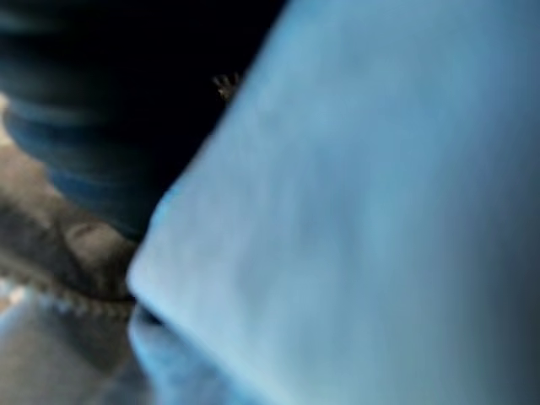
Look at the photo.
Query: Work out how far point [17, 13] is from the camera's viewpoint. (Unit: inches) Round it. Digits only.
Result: 3
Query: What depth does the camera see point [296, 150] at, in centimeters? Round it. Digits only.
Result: 8
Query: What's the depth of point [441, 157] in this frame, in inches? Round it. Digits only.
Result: 3
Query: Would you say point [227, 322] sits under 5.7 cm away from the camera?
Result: No.
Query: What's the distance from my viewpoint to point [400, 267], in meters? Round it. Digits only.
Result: 0.06
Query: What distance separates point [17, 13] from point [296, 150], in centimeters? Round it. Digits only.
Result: 10
